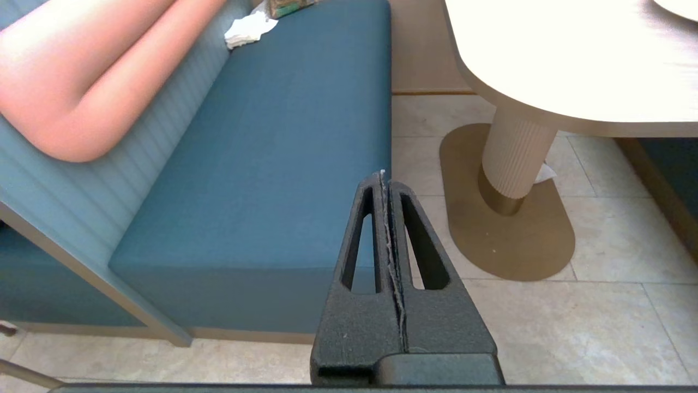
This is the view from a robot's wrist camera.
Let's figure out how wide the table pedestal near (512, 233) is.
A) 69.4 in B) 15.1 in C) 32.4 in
B
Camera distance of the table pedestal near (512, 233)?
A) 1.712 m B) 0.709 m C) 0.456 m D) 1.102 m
D
